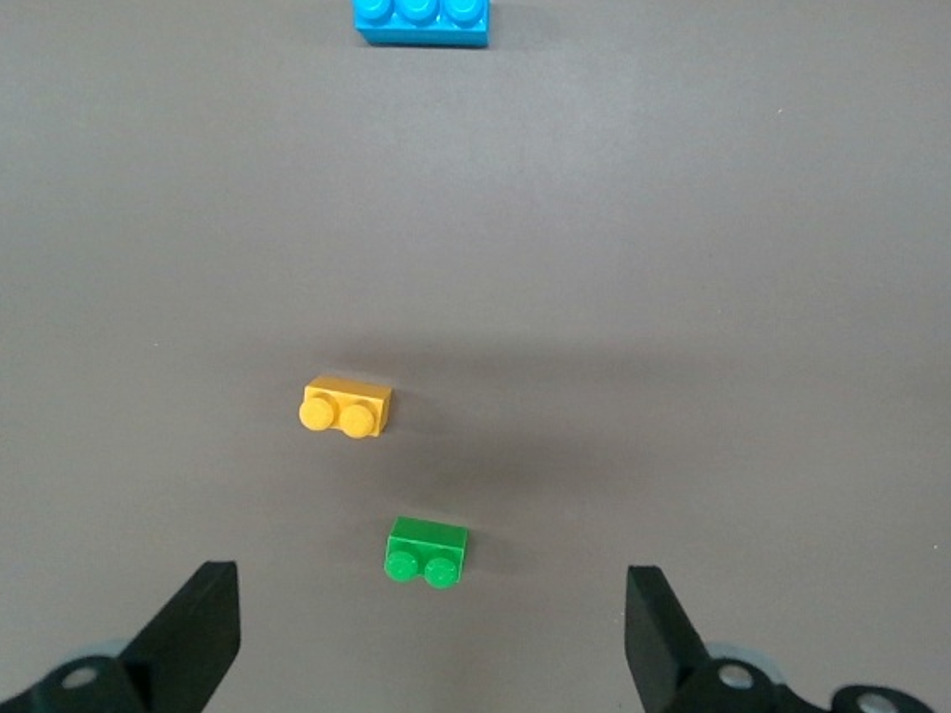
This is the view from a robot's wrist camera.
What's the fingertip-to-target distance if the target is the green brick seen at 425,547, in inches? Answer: 15.1 inches.
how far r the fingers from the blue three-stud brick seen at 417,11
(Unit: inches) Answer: 15.8 inches.
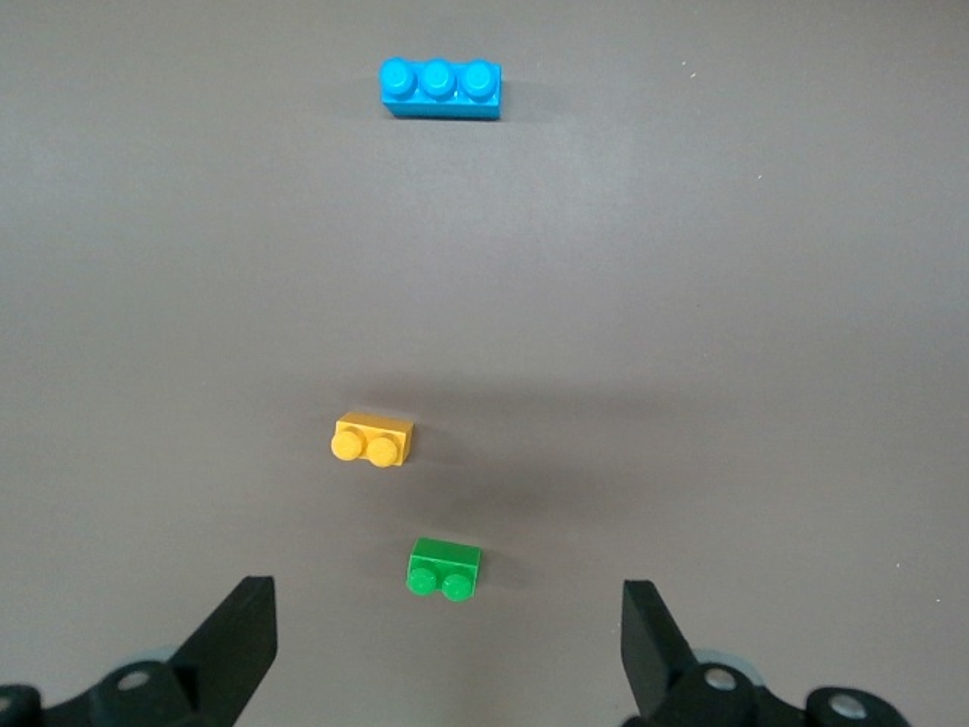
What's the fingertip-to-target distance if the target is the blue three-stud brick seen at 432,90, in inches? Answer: 15.9 inches.
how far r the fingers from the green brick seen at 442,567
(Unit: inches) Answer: 15.1 inches.
